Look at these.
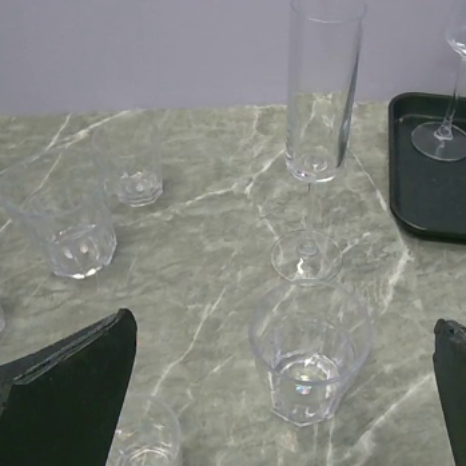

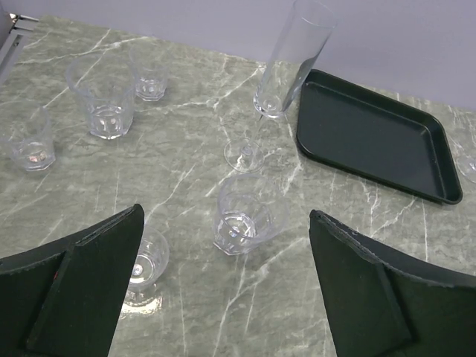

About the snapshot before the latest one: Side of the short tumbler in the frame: right.
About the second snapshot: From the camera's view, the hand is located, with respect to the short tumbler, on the right.
